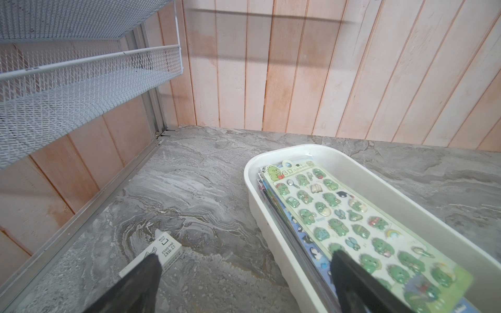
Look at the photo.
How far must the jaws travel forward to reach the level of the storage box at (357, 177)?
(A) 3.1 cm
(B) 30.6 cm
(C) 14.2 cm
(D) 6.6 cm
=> C
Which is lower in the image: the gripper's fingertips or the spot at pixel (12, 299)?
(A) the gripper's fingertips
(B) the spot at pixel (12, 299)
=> B
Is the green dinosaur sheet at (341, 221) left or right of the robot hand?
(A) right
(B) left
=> A
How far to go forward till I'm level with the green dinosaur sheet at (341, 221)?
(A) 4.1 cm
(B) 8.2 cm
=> B
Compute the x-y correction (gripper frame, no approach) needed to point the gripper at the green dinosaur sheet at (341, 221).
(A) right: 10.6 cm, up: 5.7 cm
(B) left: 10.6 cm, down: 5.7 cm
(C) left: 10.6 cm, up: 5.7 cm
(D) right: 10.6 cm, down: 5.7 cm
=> D
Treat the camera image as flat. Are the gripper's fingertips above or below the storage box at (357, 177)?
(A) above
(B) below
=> B
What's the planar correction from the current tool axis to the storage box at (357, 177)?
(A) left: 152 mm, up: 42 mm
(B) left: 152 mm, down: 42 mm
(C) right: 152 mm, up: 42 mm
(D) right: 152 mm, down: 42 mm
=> D
